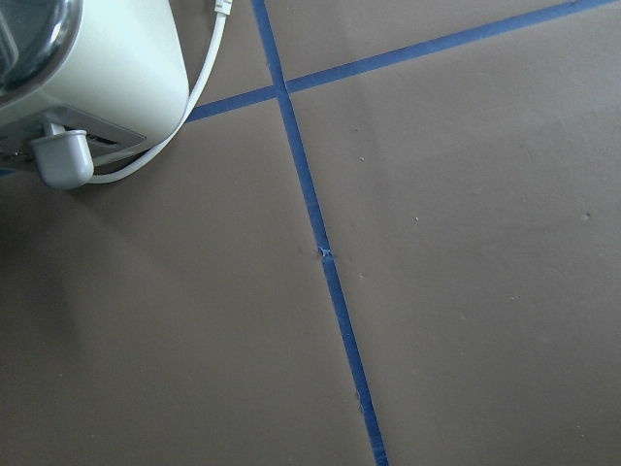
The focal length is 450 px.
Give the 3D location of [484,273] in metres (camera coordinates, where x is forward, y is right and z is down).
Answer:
(0.356, 0.137, 0.030)

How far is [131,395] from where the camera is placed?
1.207ft

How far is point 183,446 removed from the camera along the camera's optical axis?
1.210 ft

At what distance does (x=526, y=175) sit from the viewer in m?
0.35

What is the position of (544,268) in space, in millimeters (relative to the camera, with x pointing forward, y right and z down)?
(354, 184, 26)

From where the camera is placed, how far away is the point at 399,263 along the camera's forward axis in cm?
35.7

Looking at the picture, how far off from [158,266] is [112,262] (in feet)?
0.12

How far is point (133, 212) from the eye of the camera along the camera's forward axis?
361 millimetres

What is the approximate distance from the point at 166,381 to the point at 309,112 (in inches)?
9.62

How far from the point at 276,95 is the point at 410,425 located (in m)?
0.28

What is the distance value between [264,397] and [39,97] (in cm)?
26.8

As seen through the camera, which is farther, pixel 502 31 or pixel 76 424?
pixel 76 424

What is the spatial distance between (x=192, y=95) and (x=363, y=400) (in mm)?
274

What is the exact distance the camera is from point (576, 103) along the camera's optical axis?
1.140 ft

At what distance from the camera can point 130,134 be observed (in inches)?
11.25

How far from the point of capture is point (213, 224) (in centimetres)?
36.0

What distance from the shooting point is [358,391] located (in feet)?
1.19

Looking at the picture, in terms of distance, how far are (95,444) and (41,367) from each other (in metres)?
0.08

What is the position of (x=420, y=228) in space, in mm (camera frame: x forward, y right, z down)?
(356, 86, -6)
